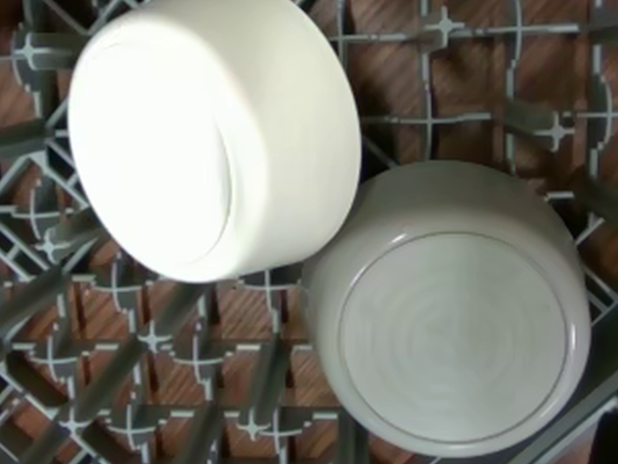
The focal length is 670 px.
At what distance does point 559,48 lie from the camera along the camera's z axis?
11.96 inches

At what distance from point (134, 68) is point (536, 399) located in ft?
0.61

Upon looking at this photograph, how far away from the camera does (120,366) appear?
0.32 m

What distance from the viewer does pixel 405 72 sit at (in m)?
0.31

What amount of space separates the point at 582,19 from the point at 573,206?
0.09 metres

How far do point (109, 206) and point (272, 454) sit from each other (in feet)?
0.61

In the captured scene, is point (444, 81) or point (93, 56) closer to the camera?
point (93, 56)

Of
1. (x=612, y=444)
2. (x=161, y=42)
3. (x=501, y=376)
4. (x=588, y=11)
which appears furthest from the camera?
(x=588, y=11)

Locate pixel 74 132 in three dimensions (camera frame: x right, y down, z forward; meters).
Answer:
(-0.089, -0.038, 0.246)

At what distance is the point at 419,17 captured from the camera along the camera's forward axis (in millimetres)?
303

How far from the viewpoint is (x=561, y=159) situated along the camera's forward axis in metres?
0.31

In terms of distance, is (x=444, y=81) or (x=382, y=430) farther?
(x=444, y=81)

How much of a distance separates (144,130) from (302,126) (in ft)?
0.18

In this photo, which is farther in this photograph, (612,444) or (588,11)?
(588,11)

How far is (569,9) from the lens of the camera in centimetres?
29.9

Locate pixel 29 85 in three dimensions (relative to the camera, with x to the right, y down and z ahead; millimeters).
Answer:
(-132, -69, 305)

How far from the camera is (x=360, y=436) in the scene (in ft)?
1.07

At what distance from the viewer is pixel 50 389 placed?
1.178 feet

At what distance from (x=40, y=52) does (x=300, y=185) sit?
5.55 inches

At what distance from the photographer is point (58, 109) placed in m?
0.32

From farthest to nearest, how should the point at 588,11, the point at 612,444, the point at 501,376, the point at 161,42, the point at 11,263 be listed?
1. the point at 11,263
2. the point at 588,11
3. the point at 501,376
4. the point at 161,42
5. the point at 612,444

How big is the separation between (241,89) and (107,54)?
5.4 cm

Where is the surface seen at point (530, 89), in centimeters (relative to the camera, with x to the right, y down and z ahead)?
(10.2, -6.6, 30.9)
